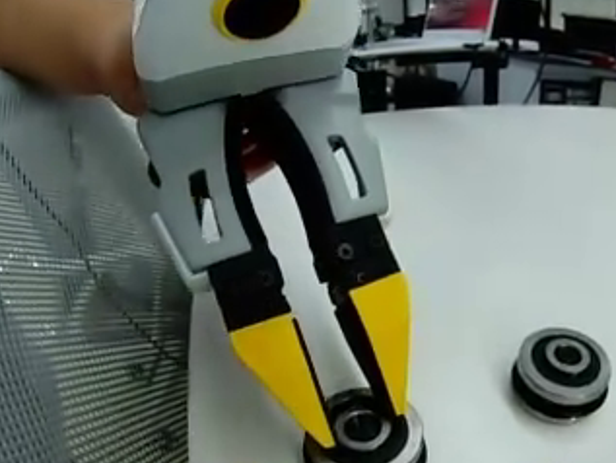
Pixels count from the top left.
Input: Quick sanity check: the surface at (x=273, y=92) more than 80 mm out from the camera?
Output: yes
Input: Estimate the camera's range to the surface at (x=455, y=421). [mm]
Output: 143
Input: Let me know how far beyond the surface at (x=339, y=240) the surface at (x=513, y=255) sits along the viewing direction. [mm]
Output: 102
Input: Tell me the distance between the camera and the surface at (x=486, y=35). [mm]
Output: 613
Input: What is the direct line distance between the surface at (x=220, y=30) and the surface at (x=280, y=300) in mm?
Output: 83
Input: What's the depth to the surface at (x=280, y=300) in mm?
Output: 126
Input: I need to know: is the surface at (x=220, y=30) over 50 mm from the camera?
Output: yes
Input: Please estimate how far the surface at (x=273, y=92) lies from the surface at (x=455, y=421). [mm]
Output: 146
